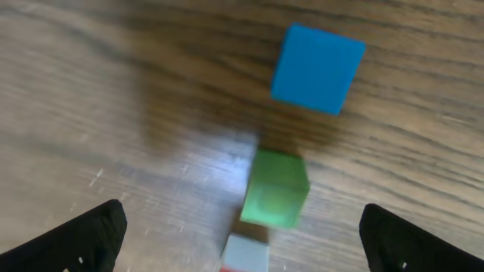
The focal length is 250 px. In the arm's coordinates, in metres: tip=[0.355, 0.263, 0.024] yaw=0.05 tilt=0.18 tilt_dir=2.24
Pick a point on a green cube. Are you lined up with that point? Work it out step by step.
Green cube: pixel (276, 189)
Where the gripper would land: (244, 198)
Gap right in the picture ≈ 0.014 m
Gap up in the picture ≈ 0.006 m
Picture right, in the arm's axes = (cos(yaw), sin(yaw)) = (cos(0.05), sin(0.05)) = (0.999, 0.050)
Picture up, in the arm's axes = (-sin(yaw), cos(yaw)) = (-0.050, 0.999)
Move = gap right * picture right + gap up * picture up = 0.014 * (0.999, 0.050) + 0.006 * (-0.050, 0.999) = (0.014, 0.007) m
New position = tip + move = (0.355, 0.263) + (0.014, 0.007) = (0.369, 0.270) m
Length of the move = sqrt(0.014^2 + 0.007^2) = 0.016 m
Lined up (within 0.02 m)? 0.016 < 0.02, so yes
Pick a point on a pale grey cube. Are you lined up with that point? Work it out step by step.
Pale grey cube: pixel (246, 253)
Where the gripper would land: (244, 198)
Gap right in the picture ≈ 0.001 m
Gap up in the picture ≈ -0.049 m
Picture right, in the arm's axes = (cos(yaw), sin(yaw)) = (cos(0.05), sin(0.05)) = (0.999, 0.050)
Picture up, in the arm's axes = (-sin(yaw), cos(yaw)) = (-0.050, 0.999)
Move = gap right * picture right + gap up * picture up = 0.001 * (0.999, 0.050) + (-0.049) * (-0.050, 0.999) = (0.003, -0.049) m
New position = tip + move = (0.355, 0.263) + (0.003, -0.049) = (0.358, 0.214) m
Length of the move = sqrt(0.003^2 + (-0.049)^2) = 0.049 m
Lined up (within 0.02 m)? 0.049 >= 0.02, so no
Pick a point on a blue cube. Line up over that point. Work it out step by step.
Blue cube: pixel (318, 68)
Where the gripper would land: (244, 198)
Gap right in the picture ≈ 0.025 m
Gap up in the picture ≈ 0.057 m
Picture right, in the arm's axes = (cos(yaw), sin(yaw)) = (cos(0.05), sin(0.05)) = (0.999, 0.050)
Picture up, in the arm's axes = (-sin(yaw), cos(yaw)) = (-0.050, 0.999)
Move = gap right * picture right + gap up * picture up = 0.025 * (0.999, 0.050) + 0.057 * (-0.050, 0.999) = (0.022, 0.058) m
New position = tip + move = (0.355, 0.263) + (0.022, 0.058) = (0.377, 0.321) m
Length of the move = sqrt(0.022^2 + 0.058^2) = 0.062 m
Already lined up (within 0.02 m)? 0.062 >= 0.02, so no
